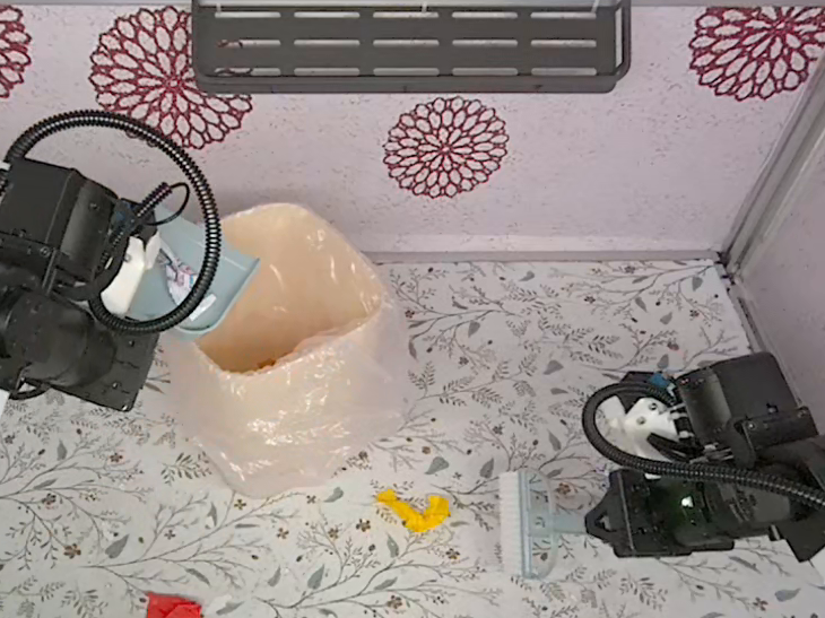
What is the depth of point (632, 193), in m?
1.210
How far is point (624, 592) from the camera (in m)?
0.922
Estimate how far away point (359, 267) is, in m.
0.871
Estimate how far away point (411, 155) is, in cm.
115.3
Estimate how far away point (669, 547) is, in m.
0.646
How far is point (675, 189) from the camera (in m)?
1.205
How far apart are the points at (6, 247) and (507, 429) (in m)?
0.734
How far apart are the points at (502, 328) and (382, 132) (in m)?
0.313
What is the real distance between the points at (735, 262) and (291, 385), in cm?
83.7
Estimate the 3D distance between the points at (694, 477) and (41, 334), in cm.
46.9
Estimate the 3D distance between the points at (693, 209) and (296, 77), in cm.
65.2
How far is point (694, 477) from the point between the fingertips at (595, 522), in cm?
14.7
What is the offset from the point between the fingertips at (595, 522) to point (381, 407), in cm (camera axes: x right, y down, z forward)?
-18.1, -9.5, 9.0
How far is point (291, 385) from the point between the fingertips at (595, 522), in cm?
29.8
